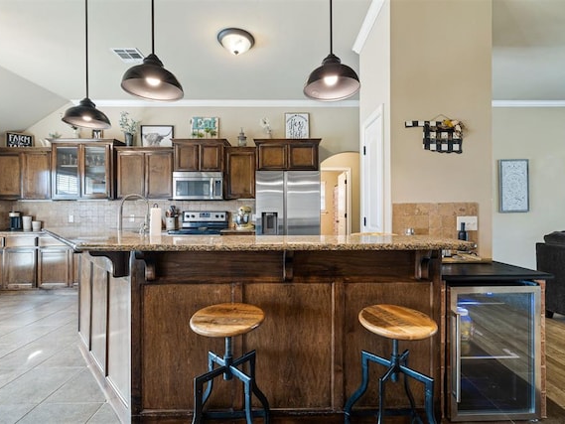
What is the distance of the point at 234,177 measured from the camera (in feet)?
15.3

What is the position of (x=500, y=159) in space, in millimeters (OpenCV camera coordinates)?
(3832, -923, 4978)

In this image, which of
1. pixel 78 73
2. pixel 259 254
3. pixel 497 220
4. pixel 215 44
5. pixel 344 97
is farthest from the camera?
pixel 497 220

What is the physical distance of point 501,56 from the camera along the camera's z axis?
11.6 feet

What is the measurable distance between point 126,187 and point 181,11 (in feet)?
9.41

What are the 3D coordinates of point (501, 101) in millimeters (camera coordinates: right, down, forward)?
(3808, -1911, 4923)

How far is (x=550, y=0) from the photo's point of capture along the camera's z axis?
2622 mm

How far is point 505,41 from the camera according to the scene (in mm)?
3223

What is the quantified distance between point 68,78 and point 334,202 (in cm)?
636

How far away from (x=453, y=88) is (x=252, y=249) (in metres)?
2.30

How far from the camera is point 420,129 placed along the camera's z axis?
2.48 metres

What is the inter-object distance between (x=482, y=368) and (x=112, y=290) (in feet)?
8.51

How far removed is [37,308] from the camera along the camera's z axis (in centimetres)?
386

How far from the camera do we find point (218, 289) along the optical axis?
1.67 m

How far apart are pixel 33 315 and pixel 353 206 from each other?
5.79 m

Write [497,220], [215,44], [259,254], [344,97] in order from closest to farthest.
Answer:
[259,254] → [344,97] → [215,44] → [497,220]

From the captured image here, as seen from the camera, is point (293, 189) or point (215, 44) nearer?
point (215, 44)

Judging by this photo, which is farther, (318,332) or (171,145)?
(171,145)

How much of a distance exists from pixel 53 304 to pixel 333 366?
420cm

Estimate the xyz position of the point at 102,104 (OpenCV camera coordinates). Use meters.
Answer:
(-3.11, -1.86, 5.03)

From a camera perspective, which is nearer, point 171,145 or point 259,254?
point 259,254

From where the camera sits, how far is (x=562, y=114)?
4975 mm

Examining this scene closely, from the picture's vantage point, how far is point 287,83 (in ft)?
14.3
